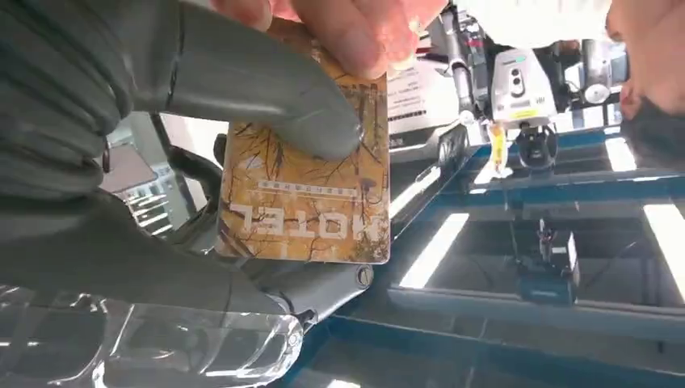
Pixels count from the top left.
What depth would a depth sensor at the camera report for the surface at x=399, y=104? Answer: about 6.47 m
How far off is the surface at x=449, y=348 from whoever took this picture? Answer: about 2.17 m
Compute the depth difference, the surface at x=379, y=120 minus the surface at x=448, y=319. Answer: about -2.36 m
